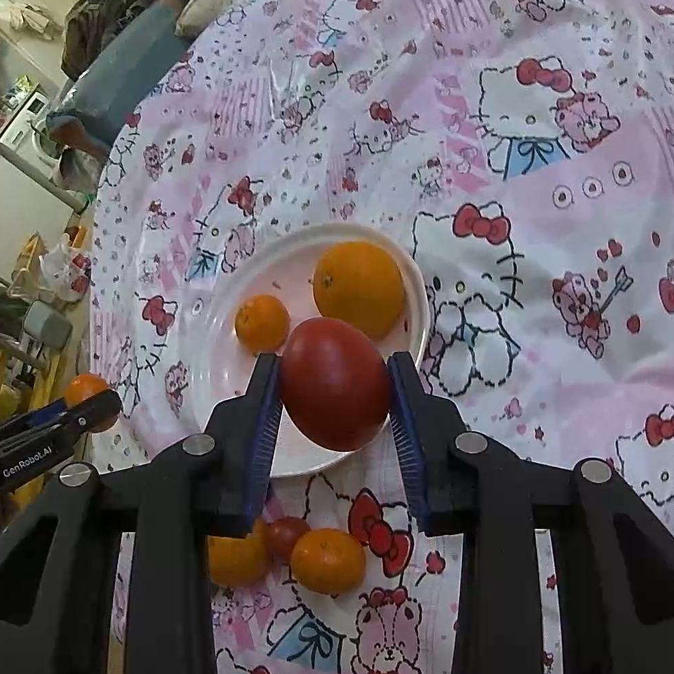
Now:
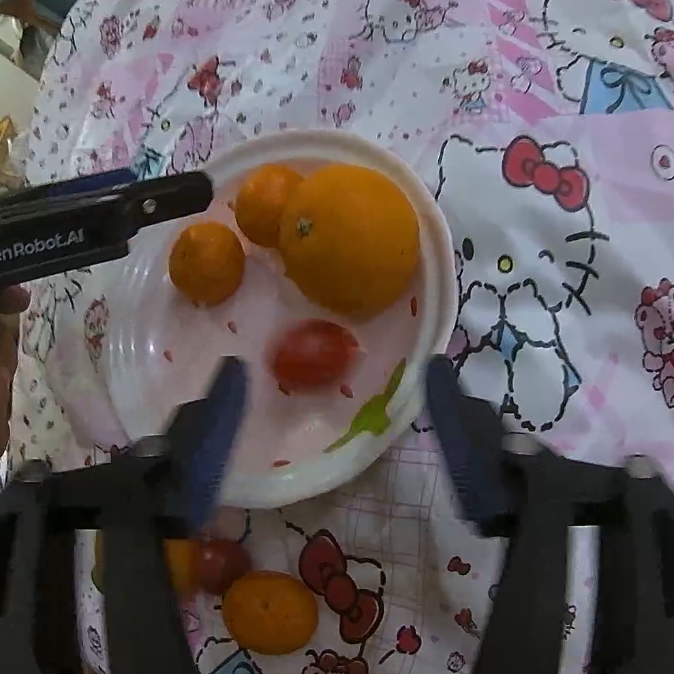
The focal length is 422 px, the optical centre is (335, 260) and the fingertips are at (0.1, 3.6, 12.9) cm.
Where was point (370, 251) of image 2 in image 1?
[371, 290]
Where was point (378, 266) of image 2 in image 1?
[379, 297]
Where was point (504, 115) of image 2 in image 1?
[453, 192]
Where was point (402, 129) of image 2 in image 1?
[388, 214]
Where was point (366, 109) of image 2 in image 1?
[363, 204]
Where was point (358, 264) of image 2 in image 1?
[364, 299]
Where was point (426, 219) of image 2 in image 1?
[407, 269]
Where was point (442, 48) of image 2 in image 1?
[409, 152]
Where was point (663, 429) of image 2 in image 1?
[595, 373]
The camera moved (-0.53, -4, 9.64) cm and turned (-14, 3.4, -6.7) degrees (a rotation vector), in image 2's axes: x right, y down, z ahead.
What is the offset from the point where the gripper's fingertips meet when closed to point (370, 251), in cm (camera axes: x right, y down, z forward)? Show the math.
Match in image 1: (371, 290)
Lens distortion: small
With the camera's turn undone = (371, 290) rotated by (14, -3.4, 6.7) degrees = (348, 189)
Parallax in y = 189 - 251 = -62 px
Pixels from centre = 189 - 260 = -71 px
Depth = (focal length · move down - pixels from centre · move ahead) / parallax = (422 · (-4) - (-71) · 9.64) / (-62) = (-1688 - (-684.44)) / (-62) = -1003.56 / (-62) = 16.2 cm
Right of the camera = (x - centre x) · depth / focal length = (370 - 335) · 16.2 / 422 = 1.3 cm
Down from the camera = (y - centre y) · depth / focal length = (251 - 260) · 16.2 / 422 = -0.3 cm
From the fingertips = (right, down, depth) - fingertips = (1.3, -0.3, 16.2) - (0.1, 3.6, 12.9) = (1.2, -3.9, 3.3) cm
Would the fingertips close on that exact spot? no
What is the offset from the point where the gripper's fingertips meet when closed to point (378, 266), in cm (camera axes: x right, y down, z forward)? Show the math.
Match in image 1: (379, 297)
Lens distortion: small
With the camera's turn undone = (379, 297) rotated by (14, -3.4, 6.7) degrees = (355, 197)
Parallax in y = 197 - 266 = -69 px
Pixels from centre = 197 - 260 = -63 px
Depth = (focal length · move down - pixels from centre · move ahead) / parallax = (422 · (-4) - (-63) · 9.64) / (-69) = (-1688 - (-607.32)) / (-69) = -1080.68 / (-69) = 15.7 cm
Right of the camera = (x - centre x) · depth / focal length = (378 - 335) · 15.7 / 422 = 1.6 cm
Down from the camera = (y - centre y) · depth / focal length = (266 - 260) · 15.7 / 422 = 0.2 cm
From the fingertips = (right, down, depth) - fingertips = (1.6, 0.2, 15.7) - (0.1, 3.6, 12.9) = (1.5, -3.4, 2.8) cm
Would the fingertips close on that exact spot? no
